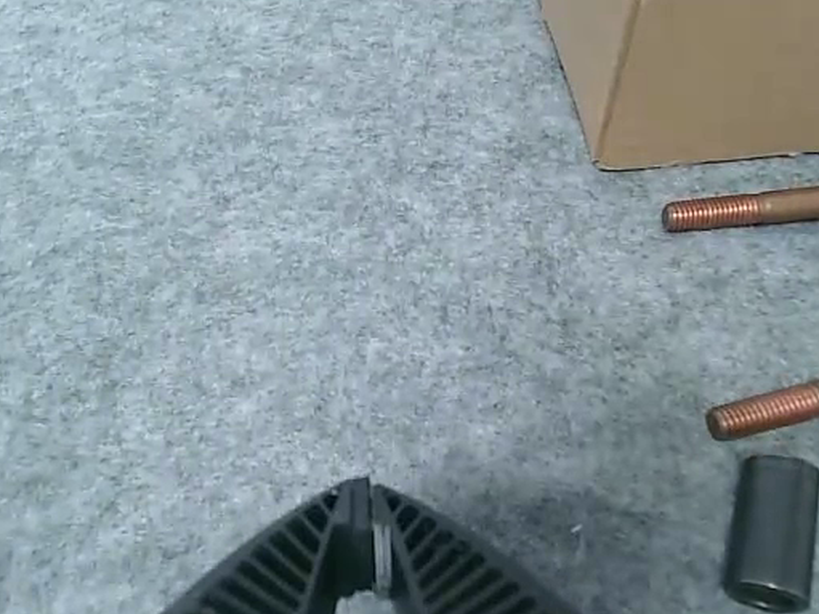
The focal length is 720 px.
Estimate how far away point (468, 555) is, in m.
0.105
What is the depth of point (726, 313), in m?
0.214
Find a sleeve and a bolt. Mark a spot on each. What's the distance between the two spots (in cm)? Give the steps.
Sleeve: pixel (770, 529), depth ≈ 16.7 cm
Bolt: pixel (786, 202), depth ≈ 22.3 cm
Gap across the image ≈ 9.4 cm
Depth gap = 22.3 - 16.7 = 5.6 cm
Total distance = √(gap across the image² + depth gap²) = √(9.4² + 5.6²) = 10.9 cm
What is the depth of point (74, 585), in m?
0.178
